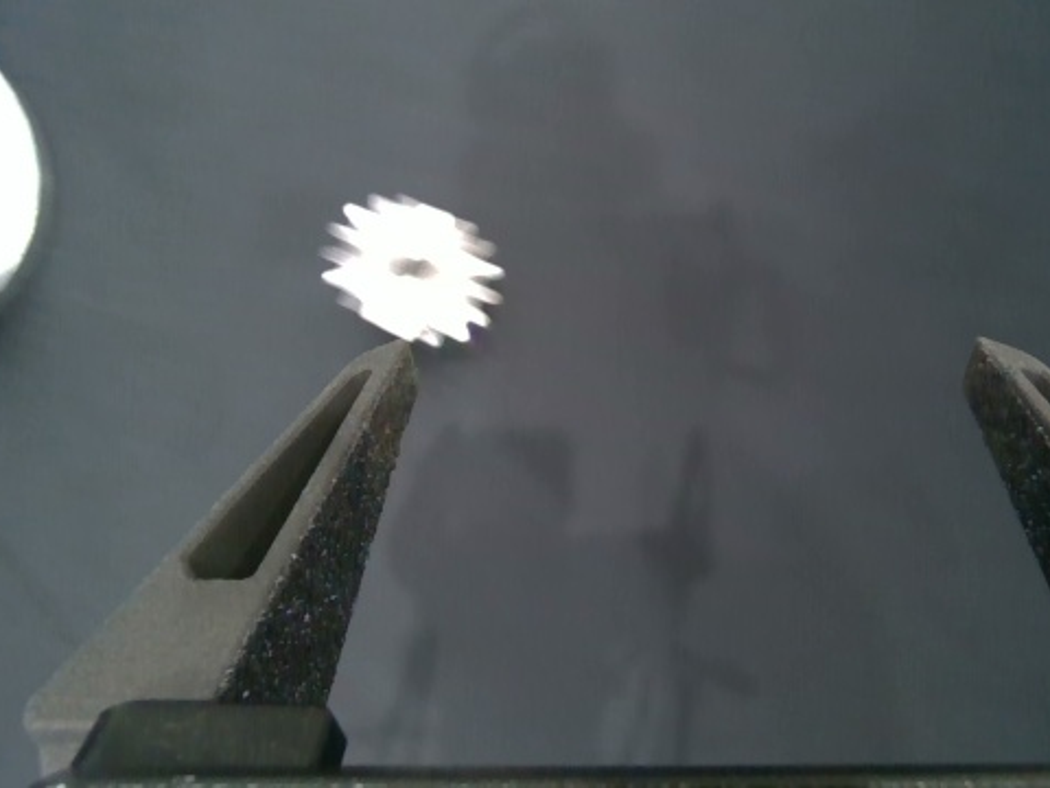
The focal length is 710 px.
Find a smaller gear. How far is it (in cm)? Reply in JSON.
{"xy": [407, 255], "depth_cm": 27.5}
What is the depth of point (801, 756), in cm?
30.7
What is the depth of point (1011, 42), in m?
0.345
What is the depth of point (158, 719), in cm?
6.0
